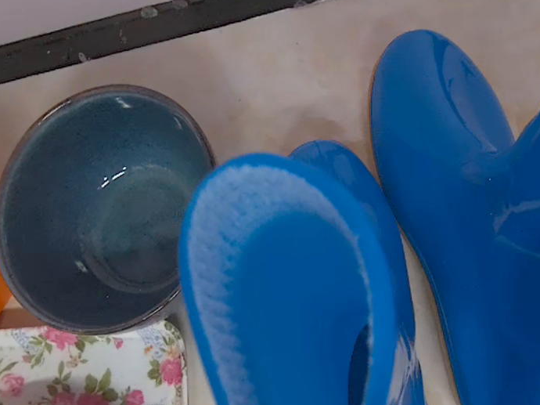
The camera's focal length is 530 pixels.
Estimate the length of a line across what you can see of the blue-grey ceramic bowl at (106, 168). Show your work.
Real size ~ 13.8 cm
Opposite edges: (63, 328), (129, 86)
Apparent size = sqrt((129 - 63)**2 + (328 - 86)**2) = 251 px
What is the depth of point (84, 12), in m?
0.408
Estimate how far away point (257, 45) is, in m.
0.376
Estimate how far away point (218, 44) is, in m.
0.381
